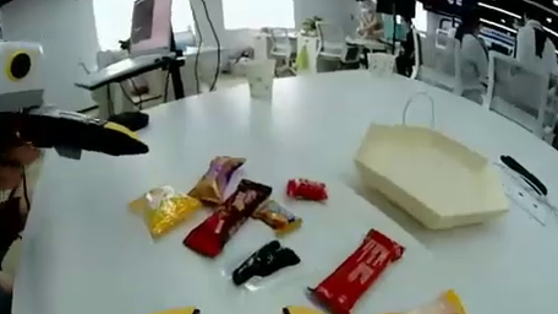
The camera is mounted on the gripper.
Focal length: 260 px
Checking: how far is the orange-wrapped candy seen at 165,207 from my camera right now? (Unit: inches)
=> Around 9.2in
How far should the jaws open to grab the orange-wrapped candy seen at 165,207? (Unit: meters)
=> Around 0.043m
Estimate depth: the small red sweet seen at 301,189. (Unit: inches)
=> Around 9.8in
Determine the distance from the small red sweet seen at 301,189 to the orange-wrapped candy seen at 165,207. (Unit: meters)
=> Around 0.131m
